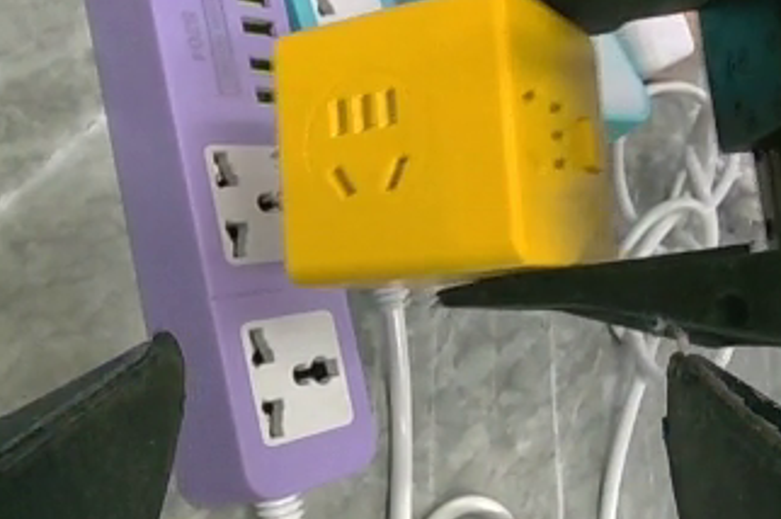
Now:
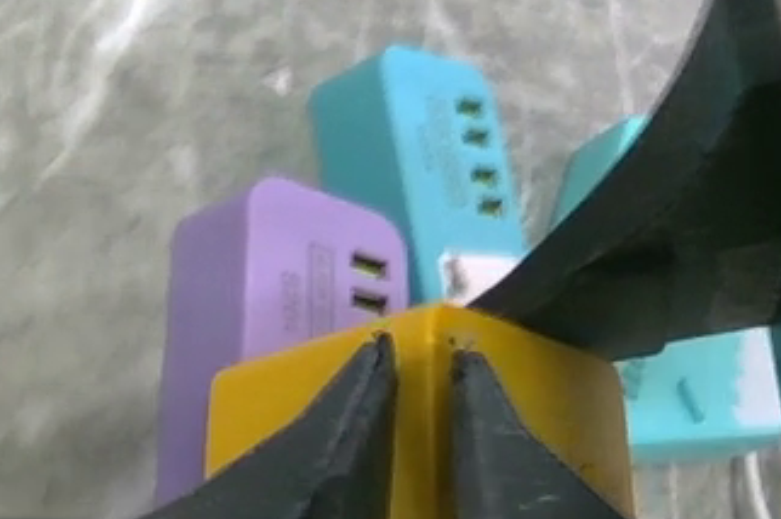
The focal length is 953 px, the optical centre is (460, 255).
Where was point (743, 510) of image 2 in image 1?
[612, 204]
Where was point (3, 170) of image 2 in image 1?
out of view
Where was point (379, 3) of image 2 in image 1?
out of view
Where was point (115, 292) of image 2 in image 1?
out of view
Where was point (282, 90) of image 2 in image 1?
out of view
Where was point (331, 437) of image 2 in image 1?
on the gripper
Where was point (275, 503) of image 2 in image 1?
on the gripper
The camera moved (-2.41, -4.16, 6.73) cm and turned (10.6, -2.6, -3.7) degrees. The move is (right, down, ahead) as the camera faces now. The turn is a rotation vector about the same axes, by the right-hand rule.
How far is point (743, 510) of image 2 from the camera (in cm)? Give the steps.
In image 1: (612, 204)
Lens distortion: small
Corrected for the turn = (612, 204) rotated by (-10.6, 2.6, 3.7) degrees = (656, 393)
Shift in y = 393 - 510 = -117 px
Pixels from centre = 393 - 255 = 138 px
Depth = (focal length * move down - pixels from centre * move ahead) / shift = (953 * (-4.16) - 138 * 6.73) / (-117) = (-3964.48 - 928.74) / (-117) = -4893.22 / (-117) = 41.8 cm
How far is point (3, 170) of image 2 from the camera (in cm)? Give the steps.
In image 1: out of view, so can't triangulate
Depth: about 20.0 cm
